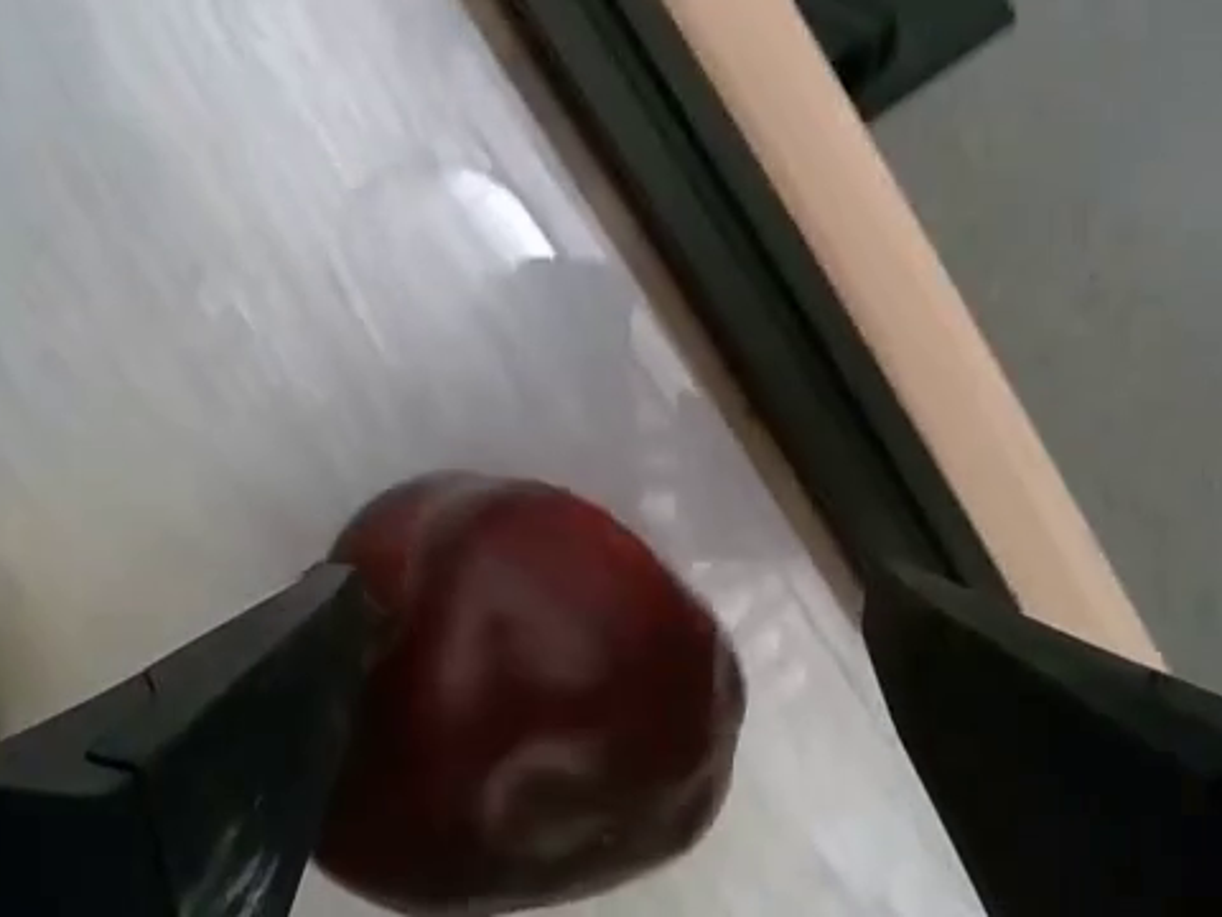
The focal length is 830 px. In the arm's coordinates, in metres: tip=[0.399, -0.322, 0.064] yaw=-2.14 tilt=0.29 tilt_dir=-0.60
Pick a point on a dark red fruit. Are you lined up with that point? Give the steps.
Dark red fruit: pixel (528, 689)
Spot straight below the gripper: (613, 603)
Offset right in the picture: about -0.011 m
Offset up in the picture: about -0.008 m
Picture right, in the arm's axes = (cos(yaw), sin(yaw)) = (cos(-2.14), sin(-2.14)) = (-0.539, -0.842)
Picture up, in the arm's axes = (-sin(yaw), cos(yaw)) = (0.842, -0.539)
Move = offset right * picture right + offset up * picture up = -0.011 * (-0.539, -0.842) + (-0.008) * (0.842, -0.539) = (-0.001, 0.014) m
New position = tip + move = (0.399, -0.322) + (-0.001, 0.014) = (0.398, -0.308) m
Length of the move = sqrt((-0.001)^2 + 0.014^2) = 0.014 m
Lined up (within 0.02 m)? 0.014 < 0.02, so yes
